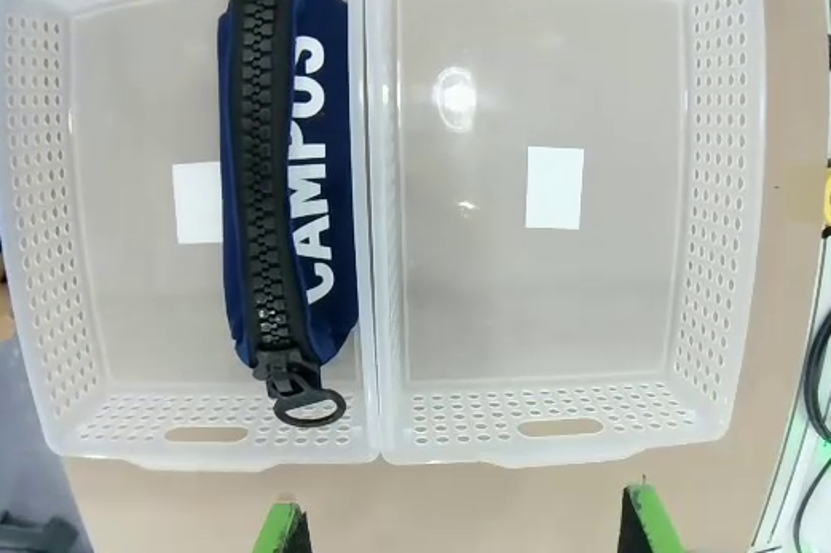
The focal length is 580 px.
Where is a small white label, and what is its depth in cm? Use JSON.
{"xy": [555, 166], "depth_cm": 33.8}
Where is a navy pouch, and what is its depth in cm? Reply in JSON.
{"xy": [283, 31], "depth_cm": 23.4}
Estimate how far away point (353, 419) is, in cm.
33.6
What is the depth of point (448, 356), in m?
0.373
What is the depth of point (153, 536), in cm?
41.3
